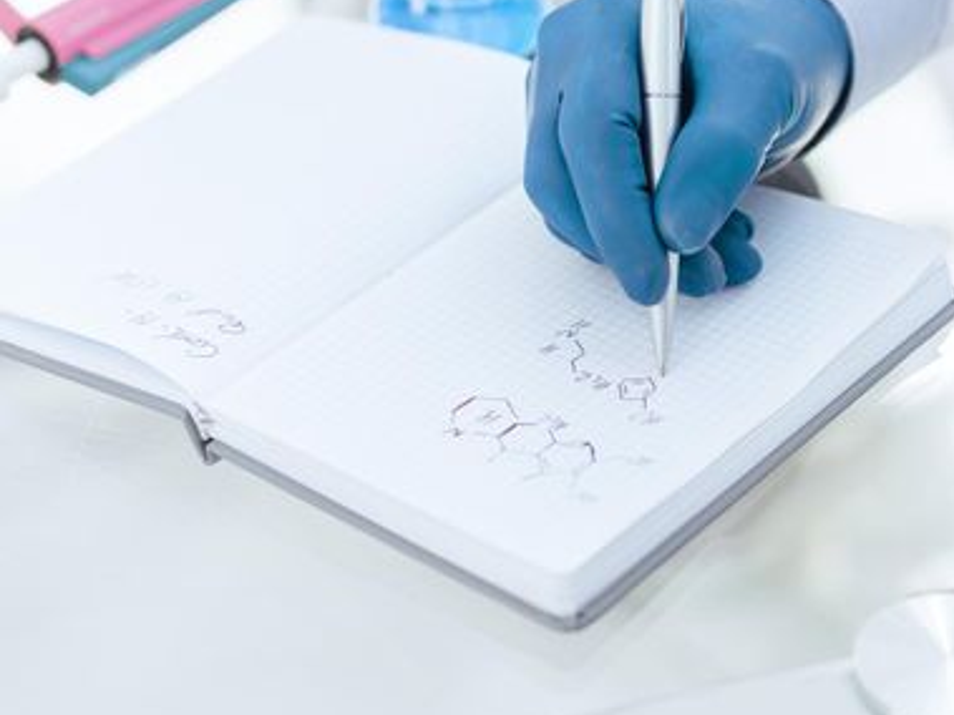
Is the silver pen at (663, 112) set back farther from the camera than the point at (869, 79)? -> No
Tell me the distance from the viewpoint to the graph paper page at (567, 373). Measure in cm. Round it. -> 83
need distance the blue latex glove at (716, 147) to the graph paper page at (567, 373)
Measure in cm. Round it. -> 9
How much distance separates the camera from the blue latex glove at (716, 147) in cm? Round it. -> 84
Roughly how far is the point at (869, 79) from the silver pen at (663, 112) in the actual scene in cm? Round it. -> 17
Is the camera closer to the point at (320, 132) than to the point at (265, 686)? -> No
